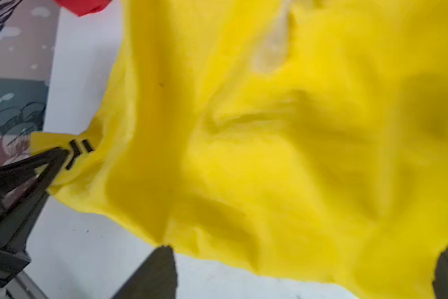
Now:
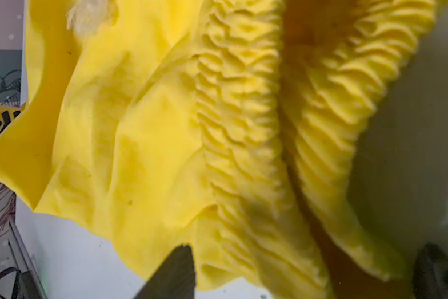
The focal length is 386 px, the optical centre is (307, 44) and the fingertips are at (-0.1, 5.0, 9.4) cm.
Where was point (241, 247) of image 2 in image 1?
out of view
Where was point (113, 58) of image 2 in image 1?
[273, 96]
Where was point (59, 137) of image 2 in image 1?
[186, 173]
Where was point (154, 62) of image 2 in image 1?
[365, 99]
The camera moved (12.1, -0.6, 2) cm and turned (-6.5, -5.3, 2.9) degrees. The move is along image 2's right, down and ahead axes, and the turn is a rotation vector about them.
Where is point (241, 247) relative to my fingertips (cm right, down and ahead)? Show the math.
Same point in image 1: out of view, so can't triangulate
Depth by eye ≈ 8.9 cm
Right of the camera ≈ -1.5 cm
Down from the camera ≈ 4.4 cm
Offset = (right, down, depth) − fingertips = (-1.5, 4.4, 8.9) − (-0.1, 5.0, 9.4) = (-1.4, -0.6, -0.5) cm
Is that point where the fingertips would close? yes
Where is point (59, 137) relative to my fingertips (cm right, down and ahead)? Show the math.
Same point in image 1: (186, 173)
Lens distortion: small
Without the rotation = (186, 173) rotated by (6.5, 5.3, -2.9) degrees = (232, 128)
Parallax in x = 232 − 59 = 173 px
Pixels from centre = 232 − 307 = -75 px
Depth = (focal length × move right − pixels from centre × move ahead) / parallax = (386 × 12.1 − (-75) × 2) / 173 = (4670.6 − (-150)) / 173 = 4820.6 / 173 = 27.9 cm
Right of the camera ≈ -18.0 cm
Down from the camera ≈ 6.3 cm
Offset = (right, down, depth) − fingertips = (-18.0, 6.3, 27.9) − (-0.1, 5.0, 9.4) = (-17.9, 1.3, 18.5) cm
Is that point where the fingertips would close? no
